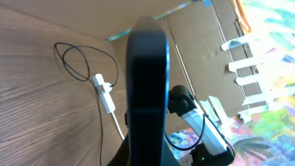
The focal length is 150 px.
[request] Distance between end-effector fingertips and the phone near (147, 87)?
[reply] 5.6 centimeters
